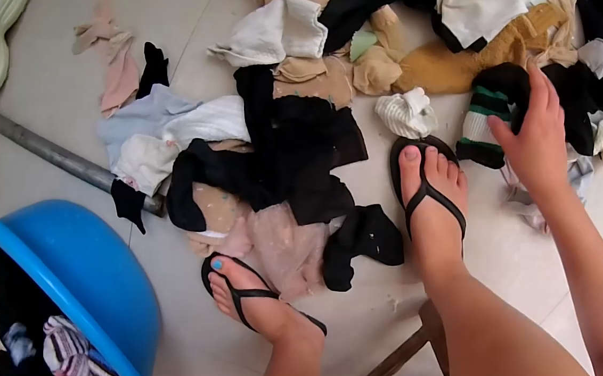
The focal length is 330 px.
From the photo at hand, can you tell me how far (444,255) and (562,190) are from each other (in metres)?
0.18

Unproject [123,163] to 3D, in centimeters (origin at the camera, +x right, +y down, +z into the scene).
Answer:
(-25.3, -4.2, 41.1)

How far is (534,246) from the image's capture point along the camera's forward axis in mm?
443

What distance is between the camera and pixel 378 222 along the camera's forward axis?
424 millimetres

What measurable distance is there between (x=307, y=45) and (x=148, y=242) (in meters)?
0.39

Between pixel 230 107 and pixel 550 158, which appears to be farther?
pixel 230 107

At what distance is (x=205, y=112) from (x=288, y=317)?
309 mm

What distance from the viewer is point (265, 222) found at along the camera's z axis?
0.41 meters

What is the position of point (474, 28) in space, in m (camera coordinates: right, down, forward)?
(0.177, -0.187, 0.297)

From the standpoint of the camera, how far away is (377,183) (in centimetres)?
43.5

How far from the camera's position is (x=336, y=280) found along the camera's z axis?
17.69 inches

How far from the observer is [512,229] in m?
0.44

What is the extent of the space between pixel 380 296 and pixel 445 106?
0.31 meters

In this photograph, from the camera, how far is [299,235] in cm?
42.8

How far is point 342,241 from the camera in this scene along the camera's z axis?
425 millimetres

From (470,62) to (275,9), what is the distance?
0.791 ft

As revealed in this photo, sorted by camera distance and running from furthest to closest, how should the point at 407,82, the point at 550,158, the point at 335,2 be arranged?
the point at 407,82 → the point at 335,2 → the point at 550,158

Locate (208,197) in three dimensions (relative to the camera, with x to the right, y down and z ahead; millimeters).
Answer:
(-111, 9, 376)

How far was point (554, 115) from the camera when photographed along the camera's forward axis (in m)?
0.28

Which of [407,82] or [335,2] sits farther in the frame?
[407,82]

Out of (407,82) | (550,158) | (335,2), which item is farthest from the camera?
(407,82)

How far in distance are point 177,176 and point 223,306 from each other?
0.812ft
